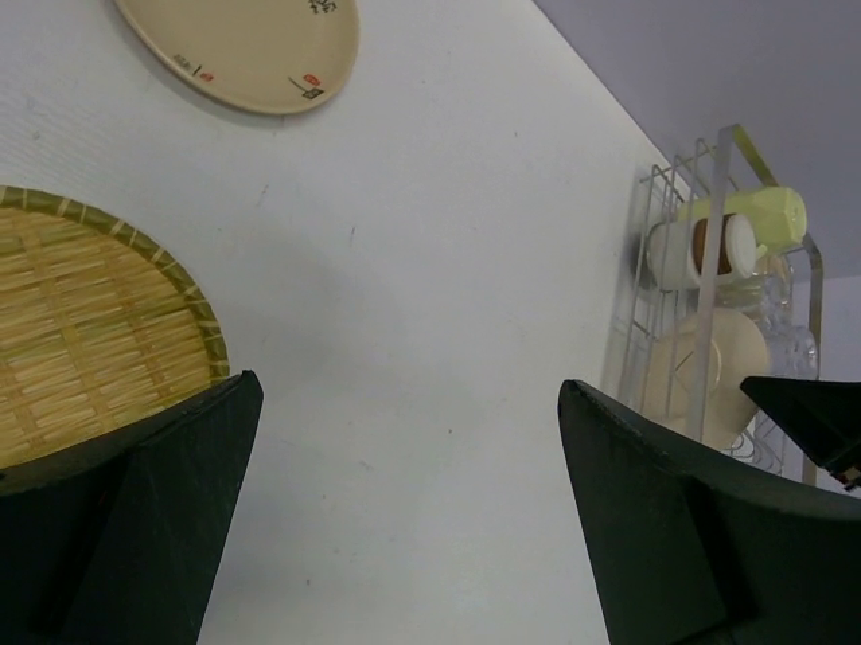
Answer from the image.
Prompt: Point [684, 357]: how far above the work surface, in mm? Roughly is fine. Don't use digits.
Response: Eighty-one millimetres

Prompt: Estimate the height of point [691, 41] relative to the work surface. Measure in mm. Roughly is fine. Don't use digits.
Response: Ninety-five millimetres

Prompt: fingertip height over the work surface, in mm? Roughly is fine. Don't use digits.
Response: One hundred eighty-one millimetres

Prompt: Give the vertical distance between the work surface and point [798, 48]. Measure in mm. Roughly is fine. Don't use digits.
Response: One hundred sixty-six millimetres

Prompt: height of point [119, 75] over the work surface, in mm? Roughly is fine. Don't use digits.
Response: Zero millimetres

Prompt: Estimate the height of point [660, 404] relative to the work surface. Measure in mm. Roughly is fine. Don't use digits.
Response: Sixty-one millimetres

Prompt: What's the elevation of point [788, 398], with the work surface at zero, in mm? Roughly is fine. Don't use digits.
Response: One hundred seventy-one millimetres

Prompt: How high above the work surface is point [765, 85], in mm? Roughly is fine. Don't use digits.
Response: One hundred thirty millimetres

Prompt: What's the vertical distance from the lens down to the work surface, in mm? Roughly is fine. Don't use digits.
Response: Three hundred one millimetres

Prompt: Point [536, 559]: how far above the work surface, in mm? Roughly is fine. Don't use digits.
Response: Zero millimetres

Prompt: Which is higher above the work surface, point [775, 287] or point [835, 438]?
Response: Point [835, 438]

